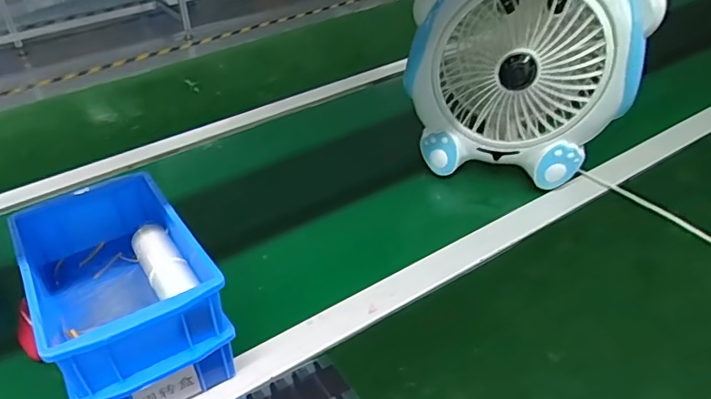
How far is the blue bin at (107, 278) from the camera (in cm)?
43.3
